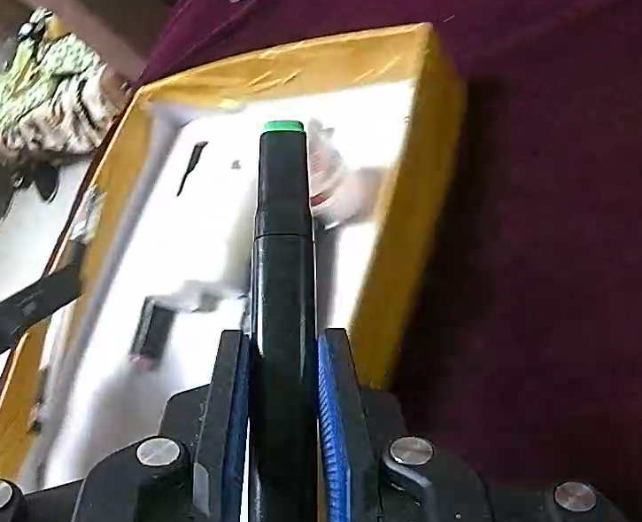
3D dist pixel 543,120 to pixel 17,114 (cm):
222.2
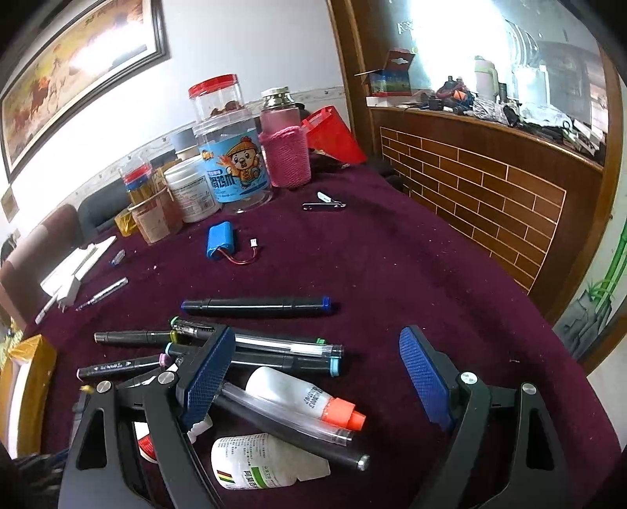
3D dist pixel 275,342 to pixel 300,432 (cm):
6.9
